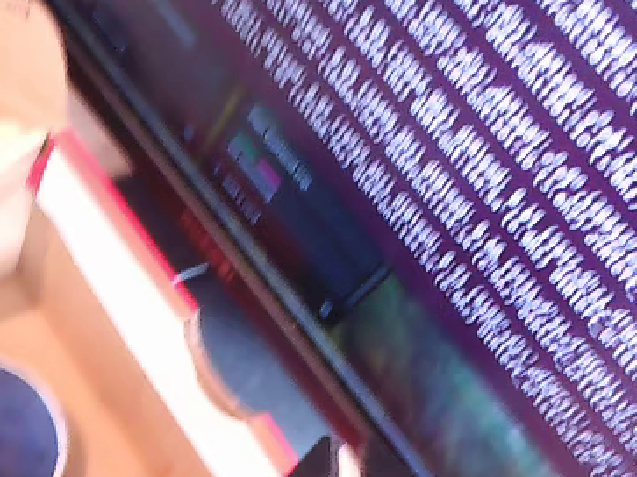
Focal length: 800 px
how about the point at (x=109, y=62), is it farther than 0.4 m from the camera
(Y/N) N
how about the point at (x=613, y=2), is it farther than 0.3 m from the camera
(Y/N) N
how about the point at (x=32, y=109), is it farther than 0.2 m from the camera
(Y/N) Y
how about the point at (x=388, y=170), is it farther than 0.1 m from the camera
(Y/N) Y
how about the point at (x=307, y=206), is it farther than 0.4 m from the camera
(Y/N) N
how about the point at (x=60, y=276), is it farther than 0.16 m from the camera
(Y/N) Y
